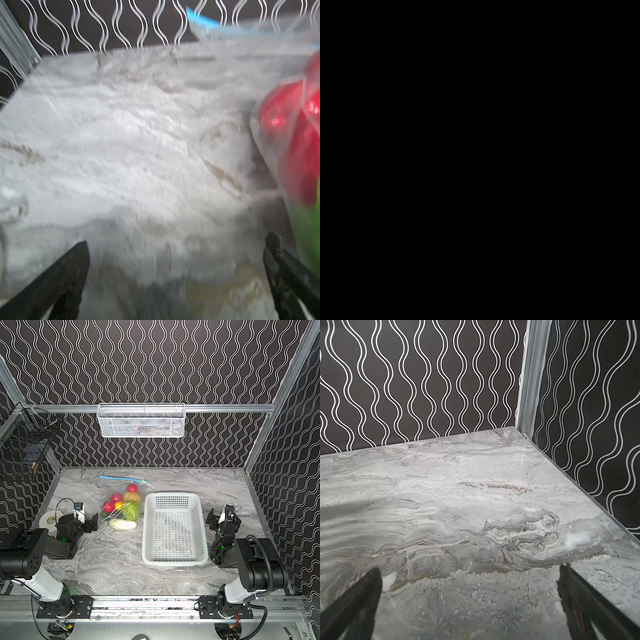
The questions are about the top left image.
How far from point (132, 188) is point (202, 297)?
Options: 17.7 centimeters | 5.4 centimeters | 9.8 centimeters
9.8 centimeters

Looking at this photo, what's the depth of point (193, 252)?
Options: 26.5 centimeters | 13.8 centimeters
13.8 centimeters

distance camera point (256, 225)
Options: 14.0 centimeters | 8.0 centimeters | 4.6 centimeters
14.0 centimeters

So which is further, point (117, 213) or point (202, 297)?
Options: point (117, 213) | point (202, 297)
point (117, 213)

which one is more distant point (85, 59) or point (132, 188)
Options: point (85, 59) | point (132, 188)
point (85, 59)

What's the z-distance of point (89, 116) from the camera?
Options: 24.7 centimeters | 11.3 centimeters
24.7 centimeters

